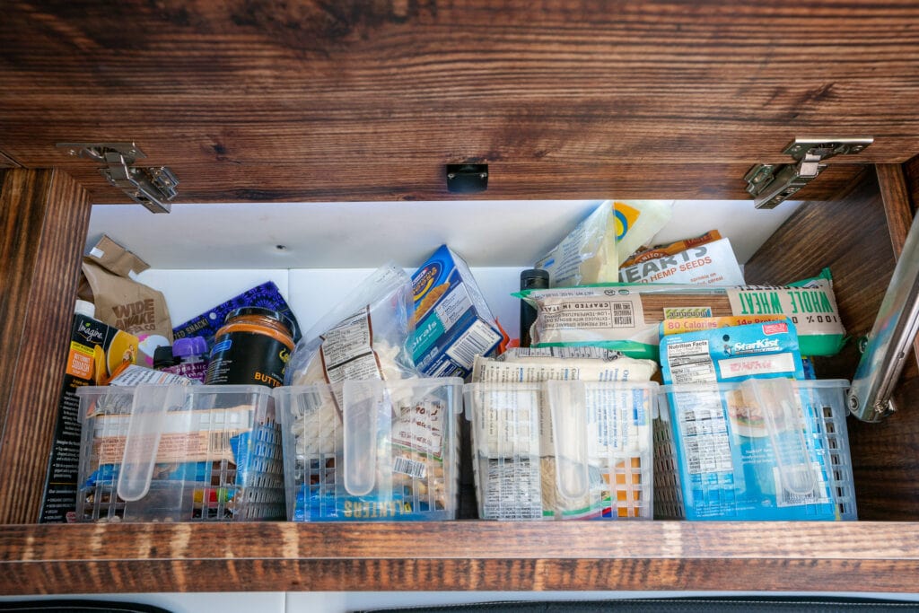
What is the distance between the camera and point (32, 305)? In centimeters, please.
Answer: about 72.2 cm
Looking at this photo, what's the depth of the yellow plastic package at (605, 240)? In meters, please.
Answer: about 0.876 m
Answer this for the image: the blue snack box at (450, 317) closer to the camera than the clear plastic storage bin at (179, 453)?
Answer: no
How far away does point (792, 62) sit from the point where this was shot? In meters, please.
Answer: about 0.628 m
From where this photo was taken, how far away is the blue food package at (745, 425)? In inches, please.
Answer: about 28.8 in
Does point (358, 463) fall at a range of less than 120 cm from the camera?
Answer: yes
